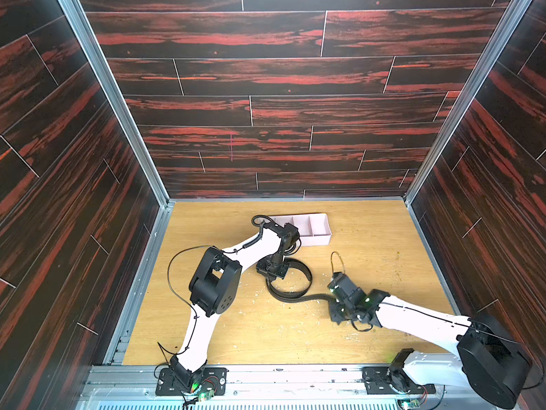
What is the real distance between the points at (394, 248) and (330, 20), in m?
0.823
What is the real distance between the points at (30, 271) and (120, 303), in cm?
38.7
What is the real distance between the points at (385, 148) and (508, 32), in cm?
44.4
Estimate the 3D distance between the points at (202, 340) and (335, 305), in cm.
39.9
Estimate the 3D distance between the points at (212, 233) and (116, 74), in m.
0.649
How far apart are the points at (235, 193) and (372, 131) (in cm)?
65.0
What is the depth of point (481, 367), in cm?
41.6
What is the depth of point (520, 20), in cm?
69.7
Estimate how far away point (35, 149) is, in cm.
59.3
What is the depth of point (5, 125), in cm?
53.1
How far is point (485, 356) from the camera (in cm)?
42.0
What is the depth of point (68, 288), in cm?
68.5
